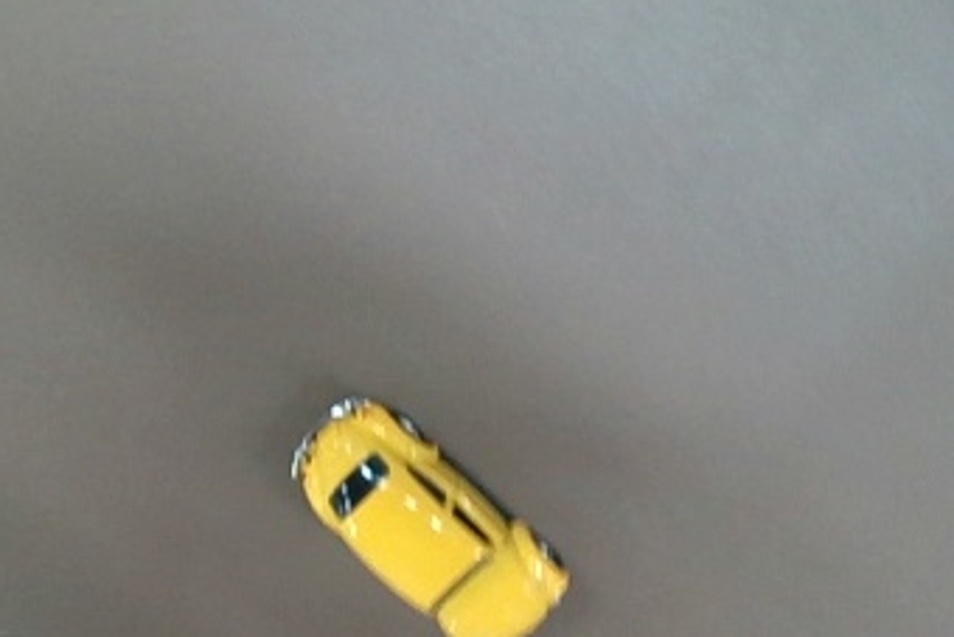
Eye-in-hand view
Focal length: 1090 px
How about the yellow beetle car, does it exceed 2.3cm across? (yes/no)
Yes
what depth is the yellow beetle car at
The yellow beetle car sits about 37.1cm away.
